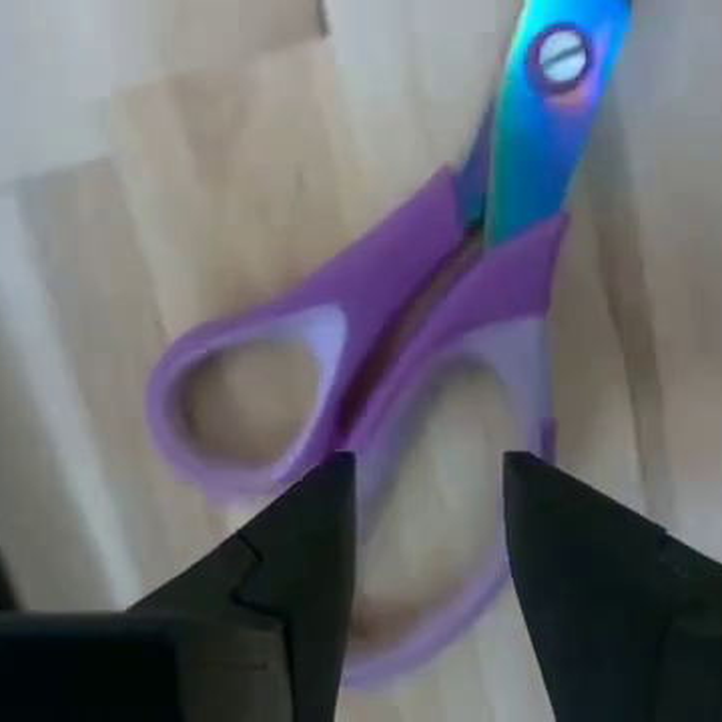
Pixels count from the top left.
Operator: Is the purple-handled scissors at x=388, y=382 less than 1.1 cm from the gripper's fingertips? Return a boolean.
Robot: False
